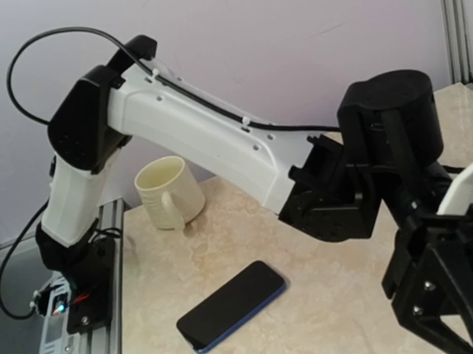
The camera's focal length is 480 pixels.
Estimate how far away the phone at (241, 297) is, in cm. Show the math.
True size ~ 14.7 cm
Opposite edges: (186, 340), (276, 271)
Size in the image = sqrt((276 - 186)**2 + (340 - 271)**2) = 113 px
Distance from the camera = focal length * true size / size in the image = 480 * 14.7 / 113 = 62.4 cm
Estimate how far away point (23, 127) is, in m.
0.778
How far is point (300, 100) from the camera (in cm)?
91.1
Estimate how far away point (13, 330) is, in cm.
65.9
